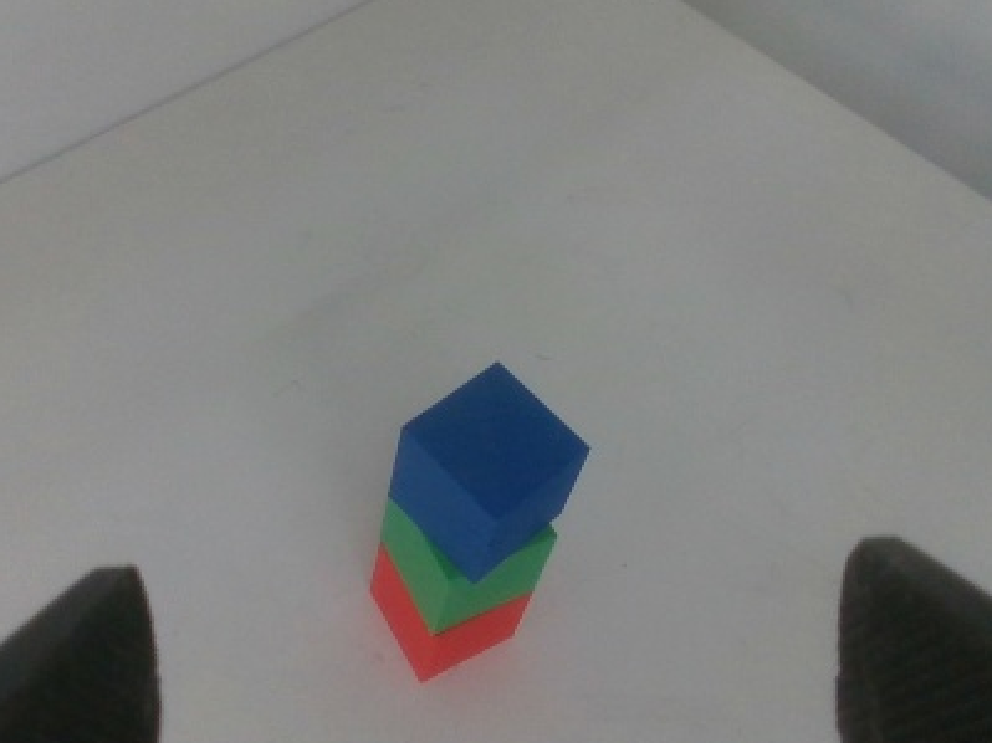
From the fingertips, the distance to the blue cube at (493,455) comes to 282 millimeters.
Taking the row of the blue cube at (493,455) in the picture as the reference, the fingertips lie below it.
